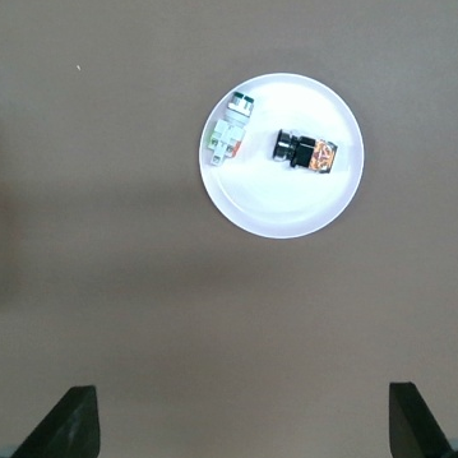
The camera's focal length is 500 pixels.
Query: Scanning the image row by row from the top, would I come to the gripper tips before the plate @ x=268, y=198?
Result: no
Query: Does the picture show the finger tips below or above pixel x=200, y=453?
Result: above
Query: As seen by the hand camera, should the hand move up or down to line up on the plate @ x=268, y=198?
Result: up
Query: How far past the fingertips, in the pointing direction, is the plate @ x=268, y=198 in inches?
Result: 17
